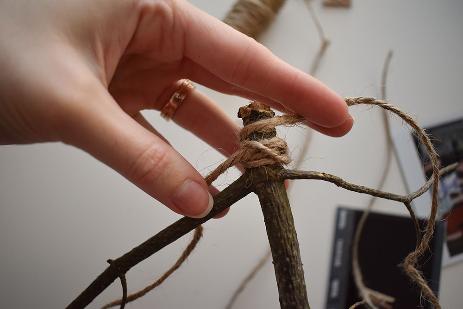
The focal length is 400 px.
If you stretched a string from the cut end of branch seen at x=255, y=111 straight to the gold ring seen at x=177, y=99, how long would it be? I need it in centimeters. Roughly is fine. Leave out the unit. 6
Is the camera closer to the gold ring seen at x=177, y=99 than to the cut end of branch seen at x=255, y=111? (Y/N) N.
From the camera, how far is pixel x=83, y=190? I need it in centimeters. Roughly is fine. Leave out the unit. 19
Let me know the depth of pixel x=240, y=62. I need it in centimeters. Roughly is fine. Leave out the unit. 15
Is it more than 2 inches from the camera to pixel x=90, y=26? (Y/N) Y.
